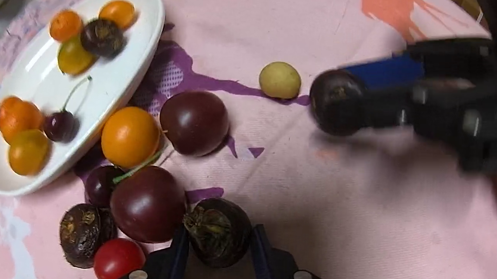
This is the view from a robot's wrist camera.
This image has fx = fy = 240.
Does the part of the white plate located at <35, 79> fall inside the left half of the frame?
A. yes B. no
A.
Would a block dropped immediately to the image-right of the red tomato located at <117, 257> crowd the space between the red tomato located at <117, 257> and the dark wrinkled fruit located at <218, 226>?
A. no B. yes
B.
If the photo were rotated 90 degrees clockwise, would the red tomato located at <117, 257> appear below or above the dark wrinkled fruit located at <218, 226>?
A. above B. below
A.
